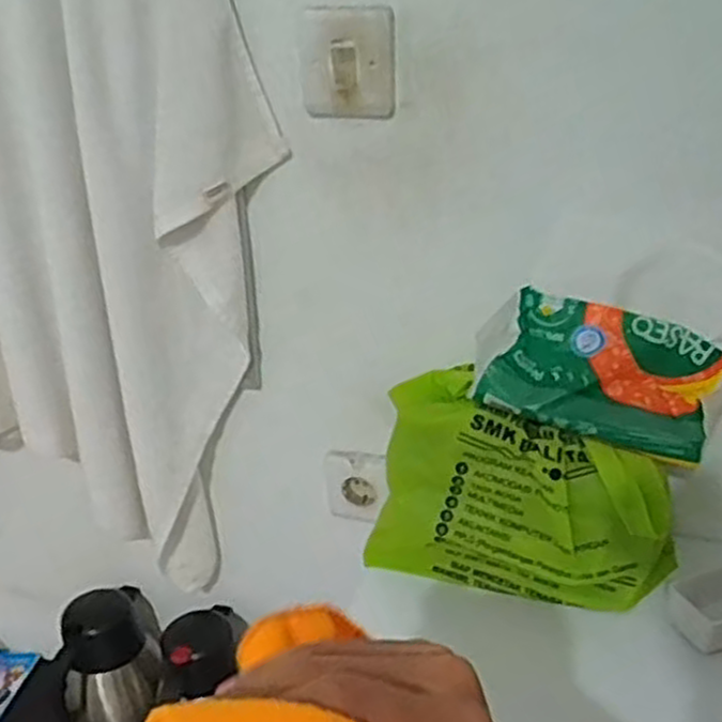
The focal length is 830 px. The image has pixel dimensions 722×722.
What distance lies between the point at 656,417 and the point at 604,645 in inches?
8.28

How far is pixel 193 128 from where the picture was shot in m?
0.755

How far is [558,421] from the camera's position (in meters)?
0.650

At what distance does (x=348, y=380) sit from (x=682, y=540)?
0.383 m

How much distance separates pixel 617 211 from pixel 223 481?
0.528 metres

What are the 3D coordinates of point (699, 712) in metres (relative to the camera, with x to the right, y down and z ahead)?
(0.287, 0.299, 0.666)

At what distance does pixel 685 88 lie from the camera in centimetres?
54.9

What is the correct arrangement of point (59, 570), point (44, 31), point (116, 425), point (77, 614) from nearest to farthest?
1. point (44, 31)
2. point (116, 425)
3. point (77, 614)
4. point (59, 570)

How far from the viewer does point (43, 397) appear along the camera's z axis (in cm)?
91.3

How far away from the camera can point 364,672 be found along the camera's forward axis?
0.813 ft

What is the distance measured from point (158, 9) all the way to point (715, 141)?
1.476 ft

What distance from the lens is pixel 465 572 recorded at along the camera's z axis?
0.752 metres

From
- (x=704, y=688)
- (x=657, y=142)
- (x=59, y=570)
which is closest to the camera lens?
(x=657, y=142)

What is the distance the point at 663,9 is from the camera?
1.762 feet

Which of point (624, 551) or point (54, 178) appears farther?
point (54, 178)

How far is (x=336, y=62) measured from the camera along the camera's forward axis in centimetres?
71.9

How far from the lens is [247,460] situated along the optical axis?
0.938 meters

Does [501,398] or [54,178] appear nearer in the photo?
[501,398]

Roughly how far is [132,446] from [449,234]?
1.337ft

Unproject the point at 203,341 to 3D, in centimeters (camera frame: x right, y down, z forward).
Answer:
(-15.6, -1.6, 85.3)

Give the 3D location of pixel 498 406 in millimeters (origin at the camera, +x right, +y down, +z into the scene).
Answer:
(111, 38, 662)

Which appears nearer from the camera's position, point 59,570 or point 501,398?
point 501,398

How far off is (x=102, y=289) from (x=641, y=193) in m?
0.502
